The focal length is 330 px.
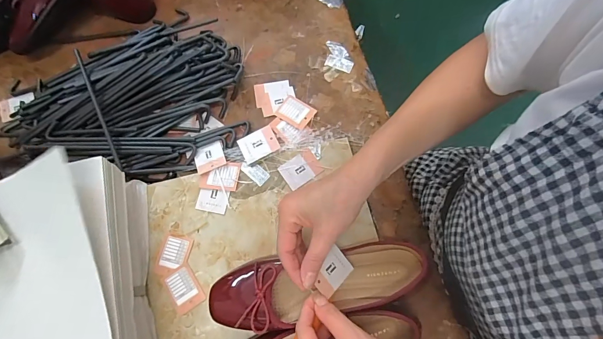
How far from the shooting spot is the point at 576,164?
0.203 m

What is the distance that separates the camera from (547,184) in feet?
0.710

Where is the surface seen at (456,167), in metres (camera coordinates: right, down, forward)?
(0.214, -0.003, 0.455)

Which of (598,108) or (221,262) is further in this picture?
(221,262)

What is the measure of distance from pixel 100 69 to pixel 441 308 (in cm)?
55.6

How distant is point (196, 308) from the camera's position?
0.390 metres

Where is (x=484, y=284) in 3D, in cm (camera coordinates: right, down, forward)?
(15.3, 9.7, 27.5)

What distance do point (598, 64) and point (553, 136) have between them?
2.72 inches

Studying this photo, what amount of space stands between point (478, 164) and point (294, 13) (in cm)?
40.0

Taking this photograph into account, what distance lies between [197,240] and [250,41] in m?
0.320

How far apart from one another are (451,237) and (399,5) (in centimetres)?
138.2

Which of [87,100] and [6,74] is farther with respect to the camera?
[6,74]

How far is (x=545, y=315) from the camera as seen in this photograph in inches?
8.92

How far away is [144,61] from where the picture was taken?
1.515 feet

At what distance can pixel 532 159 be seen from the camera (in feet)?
0.737

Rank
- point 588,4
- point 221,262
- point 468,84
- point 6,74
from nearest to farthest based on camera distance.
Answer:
point 588,4, point 468,84, point 221,262, point 6,74

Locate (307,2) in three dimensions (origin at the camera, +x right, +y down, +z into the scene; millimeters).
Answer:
(10, -279, 548)

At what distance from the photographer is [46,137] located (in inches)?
17.60

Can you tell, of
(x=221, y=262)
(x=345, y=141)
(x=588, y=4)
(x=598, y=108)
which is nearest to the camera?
(x=598, y=108)

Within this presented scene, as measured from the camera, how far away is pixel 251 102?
479mm

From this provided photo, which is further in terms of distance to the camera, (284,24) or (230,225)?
(284,24)

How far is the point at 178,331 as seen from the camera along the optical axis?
0.383 m

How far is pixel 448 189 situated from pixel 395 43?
1286 mm
